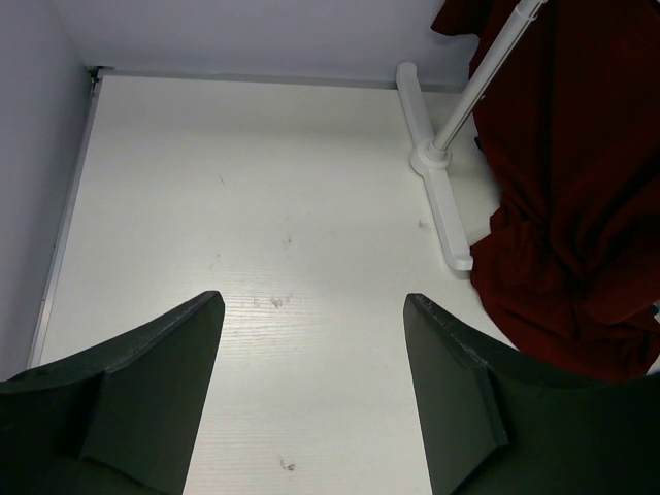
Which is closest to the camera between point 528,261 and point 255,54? point 528,261
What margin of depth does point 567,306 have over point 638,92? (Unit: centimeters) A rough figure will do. 14
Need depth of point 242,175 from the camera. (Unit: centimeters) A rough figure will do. 58
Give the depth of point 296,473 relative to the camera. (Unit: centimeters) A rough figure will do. 44
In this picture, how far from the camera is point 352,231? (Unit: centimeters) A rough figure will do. 57
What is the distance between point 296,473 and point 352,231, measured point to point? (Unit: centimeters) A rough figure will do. 31
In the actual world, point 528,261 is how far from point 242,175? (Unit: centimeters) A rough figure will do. 42
